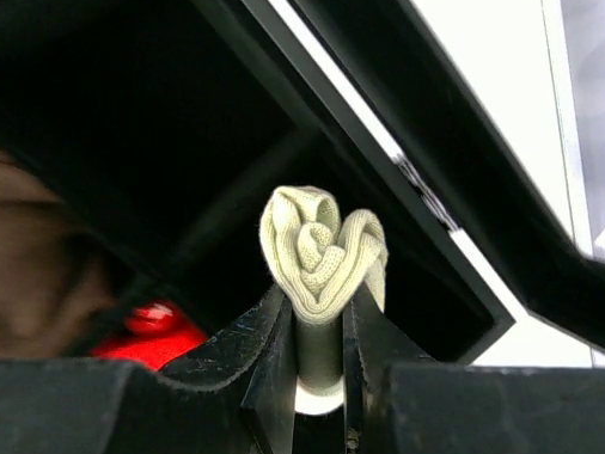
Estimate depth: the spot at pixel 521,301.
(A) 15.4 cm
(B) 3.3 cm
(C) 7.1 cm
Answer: (A)
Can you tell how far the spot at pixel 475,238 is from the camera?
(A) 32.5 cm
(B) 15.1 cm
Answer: (B)
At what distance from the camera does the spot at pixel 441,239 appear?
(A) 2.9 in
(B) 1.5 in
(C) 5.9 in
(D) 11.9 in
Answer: (C)
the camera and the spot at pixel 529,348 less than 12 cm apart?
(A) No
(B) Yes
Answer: (A)
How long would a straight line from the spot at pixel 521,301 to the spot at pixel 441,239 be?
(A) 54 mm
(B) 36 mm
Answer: (B)
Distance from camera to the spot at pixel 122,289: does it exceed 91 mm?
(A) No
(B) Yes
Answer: (B)
